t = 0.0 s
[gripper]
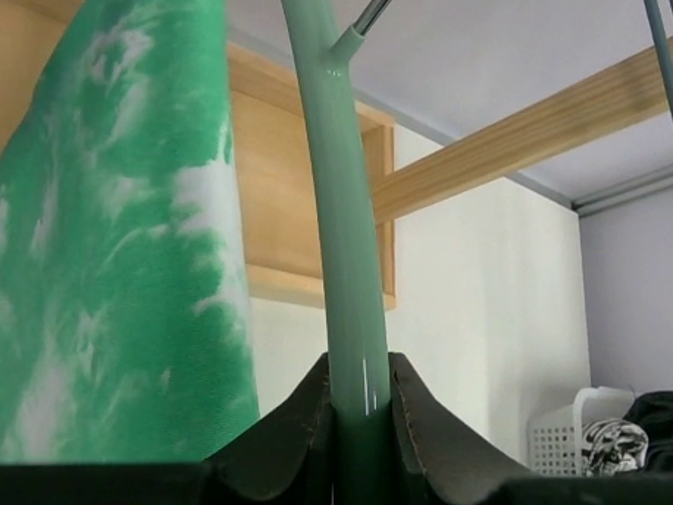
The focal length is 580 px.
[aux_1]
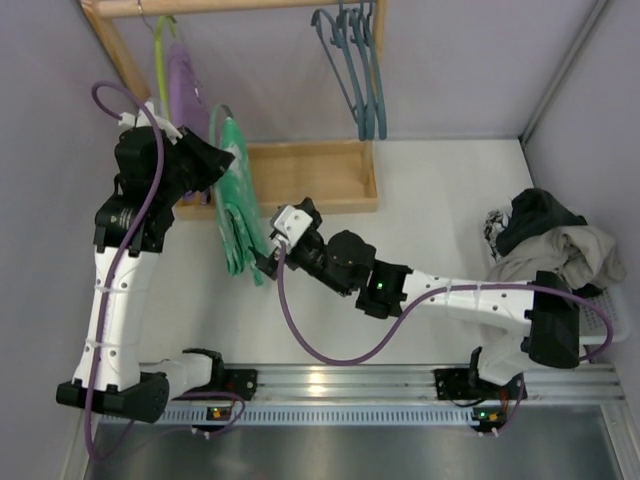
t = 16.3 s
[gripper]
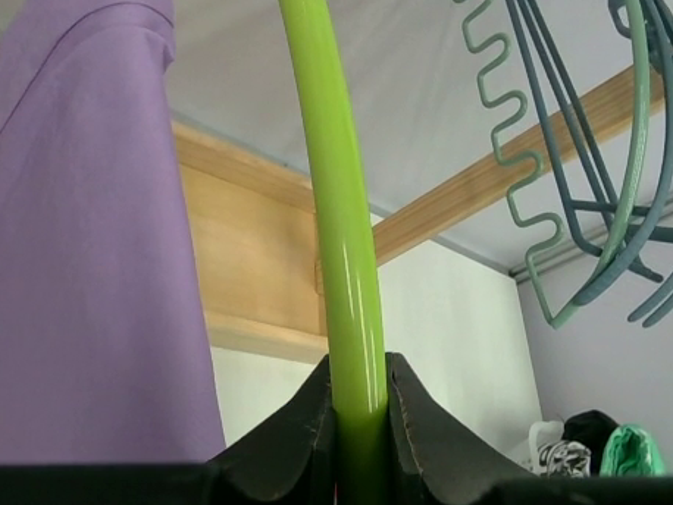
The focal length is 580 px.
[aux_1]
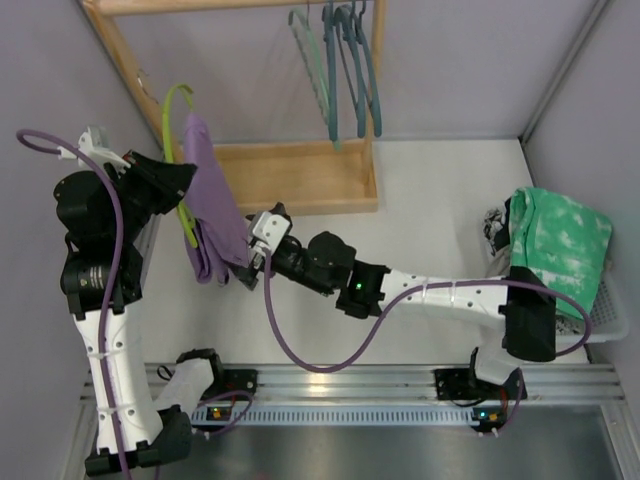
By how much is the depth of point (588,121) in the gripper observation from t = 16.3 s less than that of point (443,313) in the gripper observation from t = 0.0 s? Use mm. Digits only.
240

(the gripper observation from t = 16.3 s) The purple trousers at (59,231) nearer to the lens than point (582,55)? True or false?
true

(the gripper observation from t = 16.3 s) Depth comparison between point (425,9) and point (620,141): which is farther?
point (620,141)

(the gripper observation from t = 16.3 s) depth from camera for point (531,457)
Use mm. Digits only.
750

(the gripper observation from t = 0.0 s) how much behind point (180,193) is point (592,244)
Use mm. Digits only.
832

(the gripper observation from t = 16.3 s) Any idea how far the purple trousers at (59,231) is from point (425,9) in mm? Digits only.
550

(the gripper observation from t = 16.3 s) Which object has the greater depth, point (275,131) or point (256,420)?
point (275,131)

